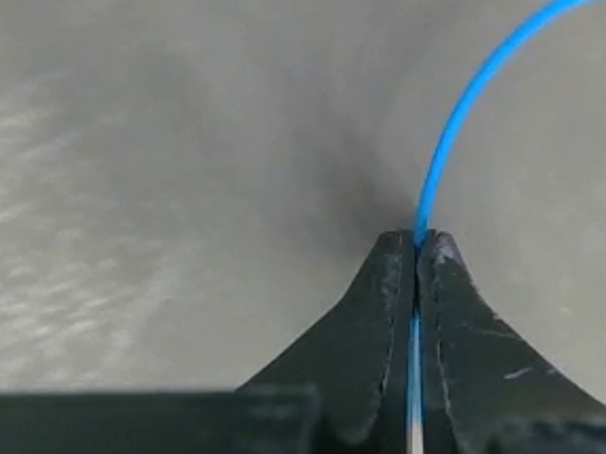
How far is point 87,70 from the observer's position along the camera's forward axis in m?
0.140

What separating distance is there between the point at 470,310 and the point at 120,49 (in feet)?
0.243

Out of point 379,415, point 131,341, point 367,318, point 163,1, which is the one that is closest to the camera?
point 379,415

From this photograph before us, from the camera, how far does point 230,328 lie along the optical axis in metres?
0.158

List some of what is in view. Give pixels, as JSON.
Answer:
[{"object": "blue cable", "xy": [569, 1]}]

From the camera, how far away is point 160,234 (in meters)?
0.151

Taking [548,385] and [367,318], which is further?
[367,318]

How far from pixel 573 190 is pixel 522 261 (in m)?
0.017

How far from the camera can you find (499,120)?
0.146m

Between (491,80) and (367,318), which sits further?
(491,80)

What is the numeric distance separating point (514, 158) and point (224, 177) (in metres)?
0.053

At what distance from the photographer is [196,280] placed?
154 millimetres

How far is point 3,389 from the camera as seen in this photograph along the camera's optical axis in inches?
6.33

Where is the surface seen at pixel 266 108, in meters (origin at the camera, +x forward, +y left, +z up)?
(0.143, 0.006, 0.021)

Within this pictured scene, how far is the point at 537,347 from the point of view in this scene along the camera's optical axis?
163 millimetres

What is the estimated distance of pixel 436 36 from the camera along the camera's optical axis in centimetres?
14.0

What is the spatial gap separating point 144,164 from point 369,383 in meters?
0.077

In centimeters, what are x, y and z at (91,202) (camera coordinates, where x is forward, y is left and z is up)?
(14.8, 3.6, 0.5)
